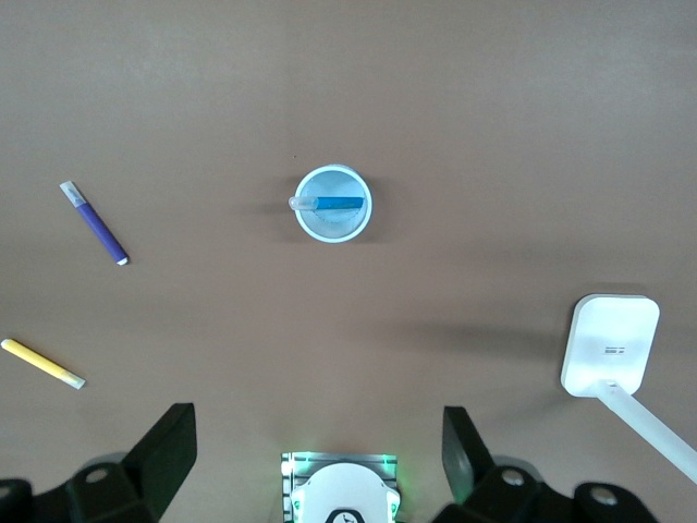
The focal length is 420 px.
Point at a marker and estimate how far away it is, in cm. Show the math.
Location: (69, 187)
Endpoints: (65, 182), (125, 263)
Size in pixels = √((125 - 65)² + (263 - 182)²) = 101 px
Actual size ≈ 13.5 cm
Depth = focal length × actual size / size in pixels = 420 × 13.5 / 101 = 56.1 cm
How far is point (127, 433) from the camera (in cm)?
69.9
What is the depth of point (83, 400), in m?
0.68
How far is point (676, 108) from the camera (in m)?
0.55
